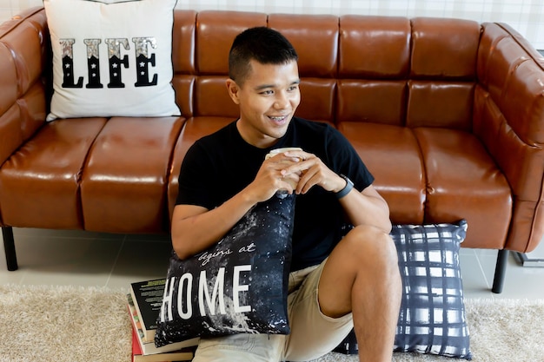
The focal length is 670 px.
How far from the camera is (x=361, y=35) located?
111 inches

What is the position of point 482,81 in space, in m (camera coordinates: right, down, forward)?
(0.86, -0.41, 2.73)

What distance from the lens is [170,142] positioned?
8.38ft

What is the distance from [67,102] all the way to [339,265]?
1524 mm

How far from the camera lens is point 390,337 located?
5.55 feet

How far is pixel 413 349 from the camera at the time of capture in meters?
2.16

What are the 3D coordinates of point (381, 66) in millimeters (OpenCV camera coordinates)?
(457, -481, 2820)

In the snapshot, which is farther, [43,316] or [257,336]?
[43,316]

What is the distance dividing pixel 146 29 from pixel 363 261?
1523 mm

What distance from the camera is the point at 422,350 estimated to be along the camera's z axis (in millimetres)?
2160

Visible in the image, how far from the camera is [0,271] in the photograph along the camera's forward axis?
2.60 metres

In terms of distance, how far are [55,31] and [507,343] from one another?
2.07 m

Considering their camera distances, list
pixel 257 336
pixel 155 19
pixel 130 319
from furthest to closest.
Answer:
pixel 155 19 > pixel 130 319 > pixel 257 336

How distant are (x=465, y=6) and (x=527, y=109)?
982mm

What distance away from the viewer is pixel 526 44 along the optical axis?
257 cm

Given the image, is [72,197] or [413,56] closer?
[72,197]

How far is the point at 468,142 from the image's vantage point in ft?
8.65

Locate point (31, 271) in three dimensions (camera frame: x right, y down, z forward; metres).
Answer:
(-0.93, 0.35, 2.59)

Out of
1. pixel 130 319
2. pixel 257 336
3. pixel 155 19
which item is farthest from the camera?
pixel 155 19

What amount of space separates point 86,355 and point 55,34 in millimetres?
1324

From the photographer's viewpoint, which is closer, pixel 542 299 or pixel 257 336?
pixel 257 336

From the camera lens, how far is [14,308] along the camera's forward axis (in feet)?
7.72

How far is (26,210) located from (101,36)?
780 millimetres
